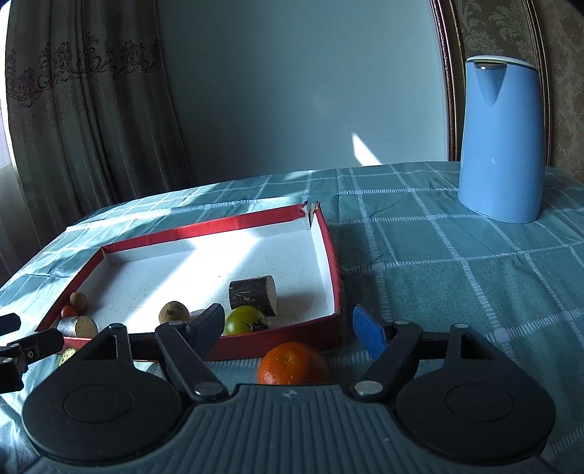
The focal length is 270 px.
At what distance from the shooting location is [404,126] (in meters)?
0.879

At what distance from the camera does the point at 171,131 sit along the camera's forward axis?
1.239 meters

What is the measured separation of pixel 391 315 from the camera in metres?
0.208

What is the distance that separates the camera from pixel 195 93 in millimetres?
1131

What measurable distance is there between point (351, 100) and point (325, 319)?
0.970m

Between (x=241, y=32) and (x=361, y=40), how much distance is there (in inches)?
20.37

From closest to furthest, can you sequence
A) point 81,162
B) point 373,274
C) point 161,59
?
point 373,274 < point 81,162 < point 161,59

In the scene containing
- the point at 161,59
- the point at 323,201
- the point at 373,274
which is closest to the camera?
the point at 373,274

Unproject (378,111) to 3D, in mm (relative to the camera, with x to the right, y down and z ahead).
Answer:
(334, -490, 894)

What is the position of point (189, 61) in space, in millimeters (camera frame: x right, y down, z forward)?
(-481, -882, 1050)

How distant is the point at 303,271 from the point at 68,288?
30.0 cm

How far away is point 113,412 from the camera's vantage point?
4.1cm

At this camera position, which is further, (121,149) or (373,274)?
(121,149)

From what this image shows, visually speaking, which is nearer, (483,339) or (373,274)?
(483,339)

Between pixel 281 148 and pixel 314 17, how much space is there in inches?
23.27

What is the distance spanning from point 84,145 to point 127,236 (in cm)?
67.4

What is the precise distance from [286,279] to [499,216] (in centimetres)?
31.1

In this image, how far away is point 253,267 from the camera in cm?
29.8

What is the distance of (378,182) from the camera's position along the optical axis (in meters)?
0.475

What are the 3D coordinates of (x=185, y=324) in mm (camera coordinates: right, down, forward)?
(-39, 31, 96)

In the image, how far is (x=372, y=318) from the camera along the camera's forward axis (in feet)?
0.358

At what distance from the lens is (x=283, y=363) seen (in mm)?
153
